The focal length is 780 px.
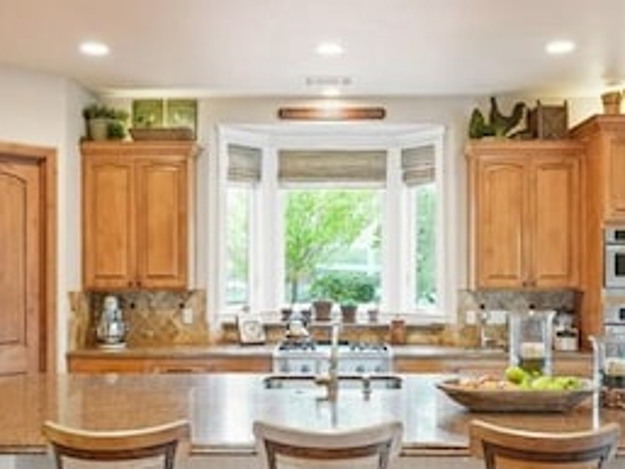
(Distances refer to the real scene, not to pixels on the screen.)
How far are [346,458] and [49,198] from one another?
12.4 ft

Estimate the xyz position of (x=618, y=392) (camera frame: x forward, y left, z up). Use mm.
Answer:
(2747, -1110, -576)

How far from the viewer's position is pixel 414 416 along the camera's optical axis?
2668 millimetres

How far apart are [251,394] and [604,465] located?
1.43 metres

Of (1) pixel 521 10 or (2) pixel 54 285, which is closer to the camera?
(1) pixel 521 10

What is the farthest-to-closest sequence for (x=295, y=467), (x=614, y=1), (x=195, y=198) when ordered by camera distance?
(x=195, y=198), (x=614, y=1), (x=295, y=467)

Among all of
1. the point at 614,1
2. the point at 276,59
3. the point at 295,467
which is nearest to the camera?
the point at 295,467

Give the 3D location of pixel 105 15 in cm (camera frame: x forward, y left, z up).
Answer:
(412, 106, 111)

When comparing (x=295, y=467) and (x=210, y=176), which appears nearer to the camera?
(x=295, y=467)

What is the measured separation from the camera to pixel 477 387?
2763 mm

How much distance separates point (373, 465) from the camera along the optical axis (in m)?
2.63

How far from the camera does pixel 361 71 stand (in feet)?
17.0

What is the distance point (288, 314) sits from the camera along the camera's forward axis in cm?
595

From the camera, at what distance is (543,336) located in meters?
2.93

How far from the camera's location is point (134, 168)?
562 centimetres

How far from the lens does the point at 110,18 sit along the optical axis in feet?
13.7

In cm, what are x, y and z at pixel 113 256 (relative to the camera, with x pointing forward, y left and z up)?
(561, 143, -17)

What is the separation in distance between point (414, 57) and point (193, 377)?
7.99 ft

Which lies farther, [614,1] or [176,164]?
[176,164]

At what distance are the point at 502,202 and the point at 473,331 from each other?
100cm

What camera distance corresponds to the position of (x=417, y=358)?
5261mm

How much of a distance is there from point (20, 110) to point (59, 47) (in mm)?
729

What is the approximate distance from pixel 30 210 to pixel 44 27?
1.40 meters
